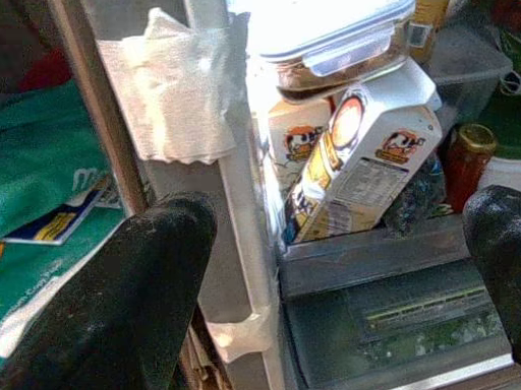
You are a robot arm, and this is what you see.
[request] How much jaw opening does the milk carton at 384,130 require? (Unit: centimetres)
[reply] Approx. 9.1 centimetres.
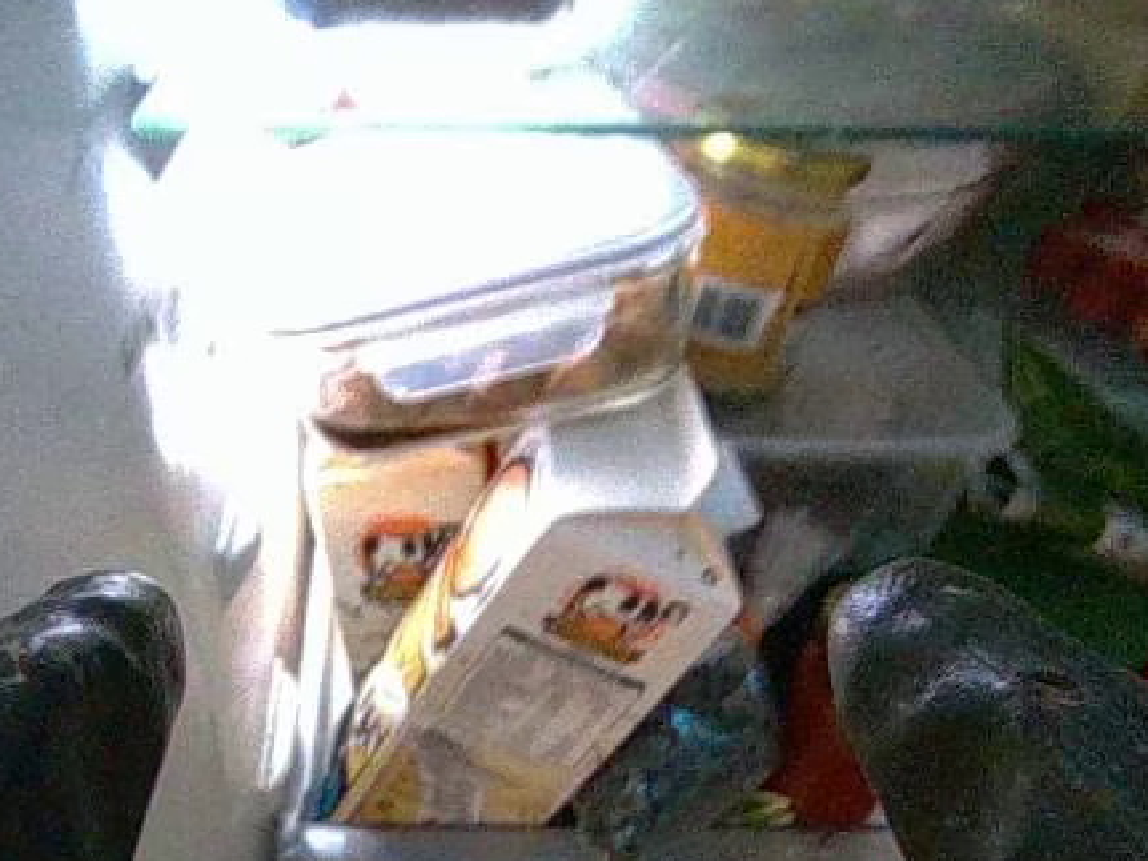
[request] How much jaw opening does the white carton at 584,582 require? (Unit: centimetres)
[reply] Approx. 8.6 centimetres.
